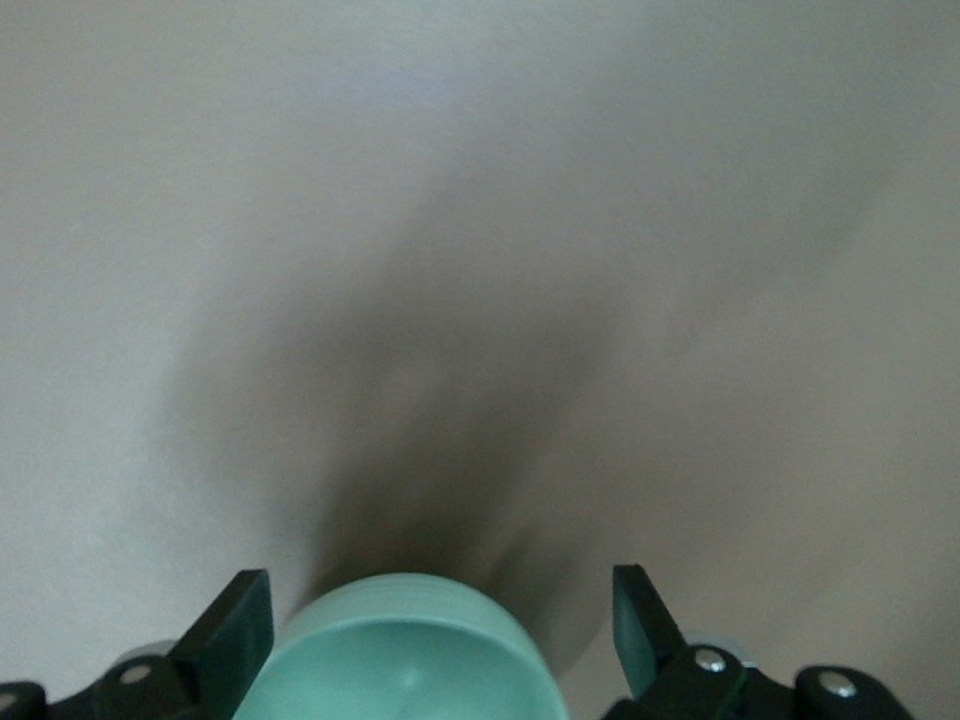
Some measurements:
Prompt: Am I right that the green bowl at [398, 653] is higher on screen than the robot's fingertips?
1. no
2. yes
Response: 1

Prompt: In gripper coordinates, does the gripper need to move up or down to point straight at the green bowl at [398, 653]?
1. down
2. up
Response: 1

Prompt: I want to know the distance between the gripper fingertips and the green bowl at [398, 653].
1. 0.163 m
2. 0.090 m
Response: 2

